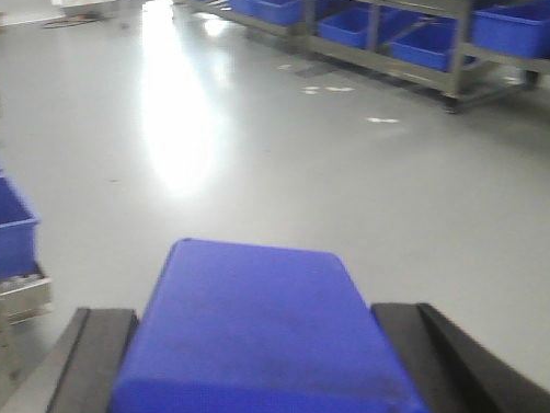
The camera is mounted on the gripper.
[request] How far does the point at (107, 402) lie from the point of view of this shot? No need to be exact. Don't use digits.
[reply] eight centimetres
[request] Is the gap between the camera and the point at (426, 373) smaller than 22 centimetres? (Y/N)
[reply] Y
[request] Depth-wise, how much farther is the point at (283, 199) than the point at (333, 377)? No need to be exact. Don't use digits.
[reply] two hundred eighteen centimetres
